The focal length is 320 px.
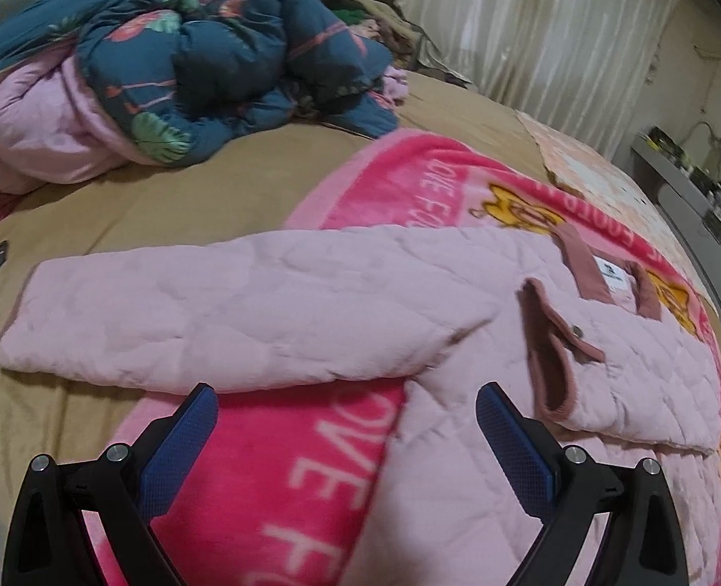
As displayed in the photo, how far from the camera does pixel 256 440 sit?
0.622 feet

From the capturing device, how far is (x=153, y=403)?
19.2 centimetres

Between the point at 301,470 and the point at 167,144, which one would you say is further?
the point at 167,144

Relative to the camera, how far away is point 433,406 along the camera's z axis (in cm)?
20.3

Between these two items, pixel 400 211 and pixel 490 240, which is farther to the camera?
pixel 400 211

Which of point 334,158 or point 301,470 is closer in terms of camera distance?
point 301,470

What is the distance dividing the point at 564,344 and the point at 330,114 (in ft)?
1.99

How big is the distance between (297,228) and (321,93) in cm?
39.6

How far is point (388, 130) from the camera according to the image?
59.1 centimetres

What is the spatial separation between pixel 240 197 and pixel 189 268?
0.18 m

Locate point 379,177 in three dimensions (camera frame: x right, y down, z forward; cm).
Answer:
(2.9, -17.1, 44.8)

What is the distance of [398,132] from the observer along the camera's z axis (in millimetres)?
553

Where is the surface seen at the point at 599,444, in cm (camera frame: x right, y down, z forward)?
(21.3, 13.0, 19.6)

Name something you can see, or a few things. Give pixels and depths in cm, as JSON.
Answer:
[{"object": "bed", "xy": [104, 215], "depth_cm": 33.3}]

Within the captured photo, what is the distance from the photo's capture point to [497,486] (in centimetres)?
16.4

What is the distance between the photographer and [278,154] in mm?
489

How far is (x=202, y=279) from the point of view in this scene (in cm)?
24.7

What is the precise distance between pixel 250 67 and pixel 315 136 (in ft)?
0.62
